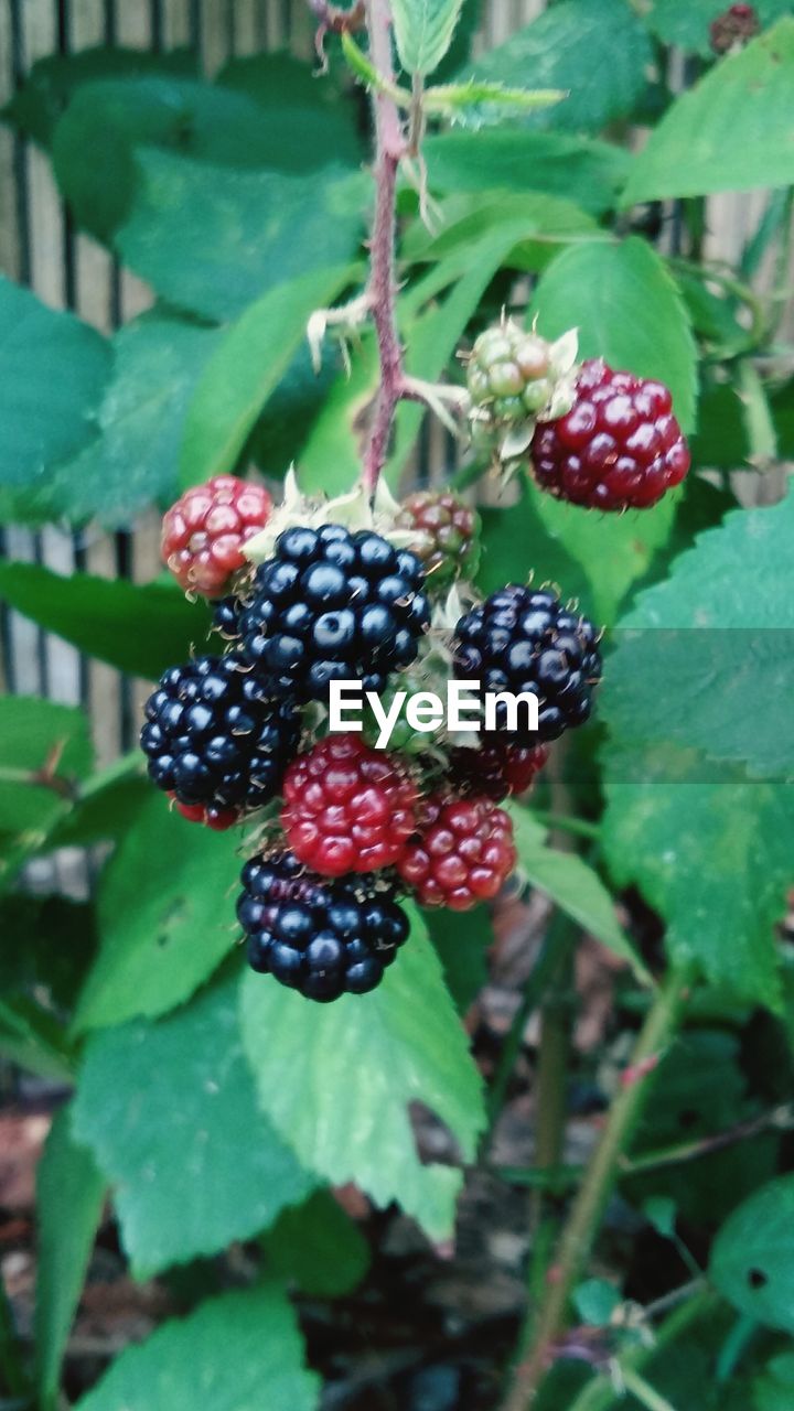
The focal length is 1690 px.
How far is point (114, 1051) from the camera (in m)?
0.287
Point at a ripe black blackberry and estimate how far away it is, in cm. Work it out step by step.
Pixel: (332, 611)
Opposite edges: (240, 649), (422, 573)
Apparent size = √((422 - 240)² + (649 - 573)²) = 197 px
Physical size ≈ 2.0 cm
Depth = focal length × physical size / apparent size = 1690 × 2.0 / 197 = 17.2 cm
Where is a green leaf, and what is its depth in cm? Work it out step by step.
Pixel: (369, 1081)
Opposite edges: (253, 973), (451, 1228)
Apparent size = √((451 - 253)² + (1228 - 973)²) = 323 px
Physical size ≈ 4.8 cm
Depth = focal length × physical size / apparent size = 1690 × 4.8 / 323 = 25.1 cm
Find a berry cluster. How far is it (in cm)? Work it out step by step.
Pixel: (340, 777)
Opposite edges: (345, 502), (362, 992)
Apparent size = √((362 - 345)² + (992 - 502)²) = 490 px
Physical size ≈ 5.5 cm
Depth = focal length × physical size / apparent size = 1690 × 5.5 / 490 = 19.0 cm
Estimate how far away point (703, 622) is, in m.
0.198
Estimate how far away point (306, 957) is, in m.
0.188
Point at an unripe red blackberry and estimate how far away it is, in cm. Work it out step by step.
Pixel: (612, 443)
Opposite edges: (534, 474), (674, 417)
Apparent size = √((674 - 534)² + (474 - 417)²) = 151 px
Physical size ≈ 1.7 cm
Depth = focal length × physical size / apparent size = 1690 × 1.7 / 151 = 19.0 cm
